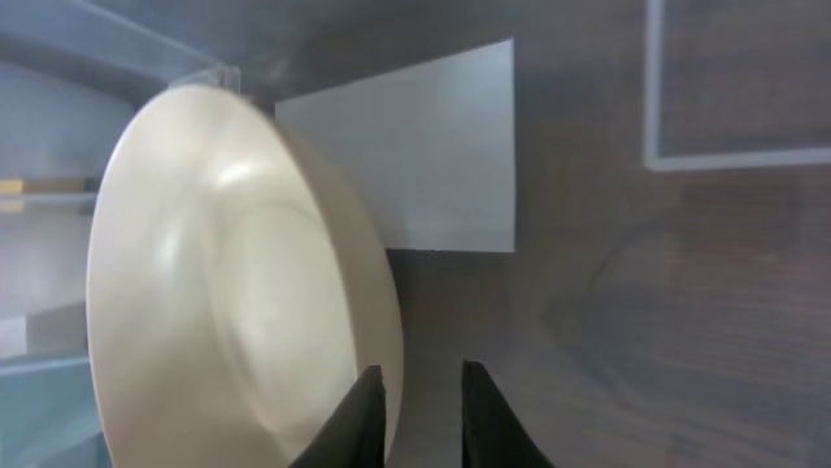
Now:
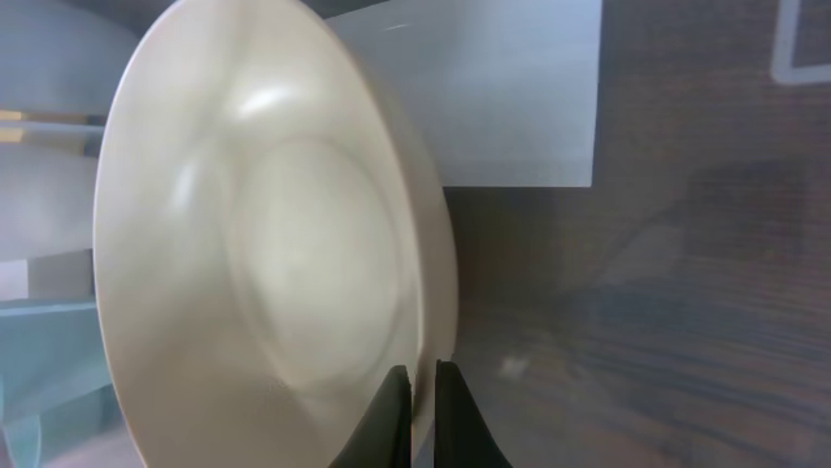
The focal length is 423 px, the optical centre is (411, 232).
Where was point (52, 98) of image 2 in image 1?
[49, 166]
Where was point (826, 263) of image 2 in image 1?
[696, 321]
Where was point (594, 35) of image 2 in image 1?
[507, 122]
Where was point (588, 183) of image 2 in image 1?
[512, 249]
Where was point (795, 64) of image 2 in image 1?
[660, 154]
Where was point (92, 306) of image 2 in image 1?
[86, 359]
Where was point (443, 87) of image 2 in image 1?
[389, 162]
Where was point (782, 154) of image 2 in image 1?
[657, 228]
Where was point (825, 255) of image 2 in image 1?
[695, 315]
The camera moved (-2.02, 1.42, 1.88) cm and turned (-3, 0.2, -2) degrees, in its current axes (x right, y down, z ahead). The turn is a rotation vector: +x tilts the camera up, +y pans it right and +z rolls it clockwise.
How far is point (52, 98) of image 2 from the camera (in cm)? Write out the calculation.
In image 1: (49, 166)
Lens distortion: small
Without the rotation = (49, 166) rotated by (3, -0.2, 2) degrees = (46, 130)
Shift in y = 130 − 98 = 32 px
Pixels from centre = 130 − 232 = -102 px
Depth = (focal length × move down − pixels from centre × move ahead) / shift = (423 × 1.42 − (-102) × 1.88) / 32 = (600.66 − (-191.76)) / 32 = 792.42 / 32 = 24.8 cm
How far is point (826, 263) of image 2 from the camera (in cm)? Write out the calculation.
In image 1: (696, 321)
Lens distortion: small
Without the rotation = (696, 321) rotated by (3, -0.2, 2) degrees = (688, 308)
Shift in x = 688 − 826 = -138 px
Pixels from centre = 688 − 411 = 277 px
Depth = (focal length × move right − pixels from centre × move ahead) / shift = (423 × (-2.02) − 277 × 1.88) / (-138) = (-854.46 − 520.76) / (-138) = -1375.22 / (-138) = 10.0 cm
